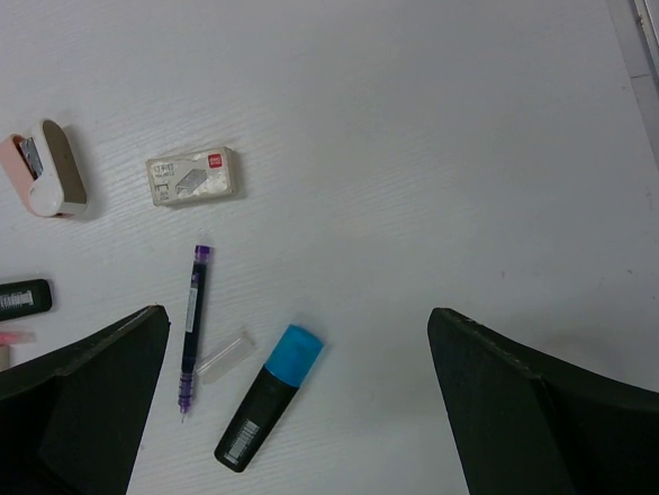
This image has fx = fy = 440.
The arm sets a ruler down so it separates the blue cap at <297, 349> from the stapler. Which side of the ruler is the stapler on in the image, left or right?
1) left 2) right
1

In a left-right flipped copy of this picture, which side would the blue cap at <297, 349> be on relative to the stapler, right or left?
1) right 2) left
2

